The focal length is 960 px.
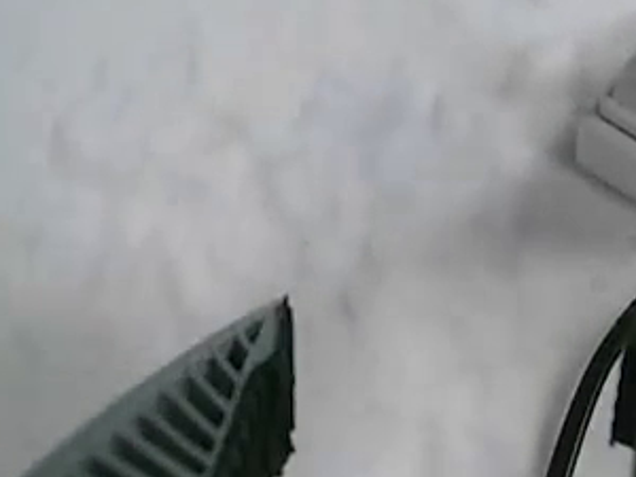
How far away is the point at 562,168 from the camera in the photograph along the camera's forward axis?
224 mm

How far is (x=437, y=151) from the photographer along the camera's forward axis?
0.23 metres

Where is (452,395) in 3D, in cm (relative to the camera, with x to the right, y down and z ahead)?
(2.9, 3.3, 20.8)

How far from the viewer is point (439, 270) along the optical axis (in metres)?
0.22

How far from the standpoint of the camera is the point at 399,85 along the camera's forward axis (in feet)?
0.79

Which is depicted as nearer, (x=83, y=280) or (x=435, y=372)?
(x=435, y=372)

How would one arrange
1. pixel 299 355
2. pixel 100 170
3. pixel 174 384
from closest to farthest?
pixel 174 384
pixel 299 355
pixel 100 170

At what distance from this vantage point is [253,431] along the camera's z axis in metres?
0.11

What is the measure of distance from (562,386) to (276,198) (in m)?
0.08

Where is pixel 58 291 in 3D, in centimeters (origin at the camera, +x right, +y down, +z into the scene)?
(-6.1, 1.2, 23.1)

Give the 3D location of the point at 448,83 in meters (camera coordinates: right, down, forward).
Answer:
(0.033, -0.039, 0.238)

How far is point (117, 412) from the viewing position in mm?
102

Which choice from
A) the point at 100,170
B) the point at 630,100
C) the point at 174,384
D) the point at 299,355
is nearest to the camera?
the point at 174,384

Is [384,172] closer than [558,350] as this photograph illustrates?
No

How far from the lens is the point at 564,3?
0.24 m

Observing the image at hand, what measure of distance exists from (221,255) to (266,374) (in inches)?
4.62

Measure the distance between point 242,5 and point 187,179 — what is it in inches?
2.11

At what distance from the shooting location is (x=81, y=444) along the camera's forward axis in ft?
0.32

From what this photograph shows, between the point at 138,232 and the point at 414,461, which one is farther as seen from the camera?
the point at 138,232

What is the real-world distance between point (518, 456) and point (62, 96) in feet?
0.48

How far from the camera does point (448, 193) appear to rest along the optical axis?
0.742 feet

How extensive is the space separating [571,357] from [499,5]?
94 mm

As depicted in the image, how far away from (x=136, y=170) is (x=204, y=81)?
0.03m
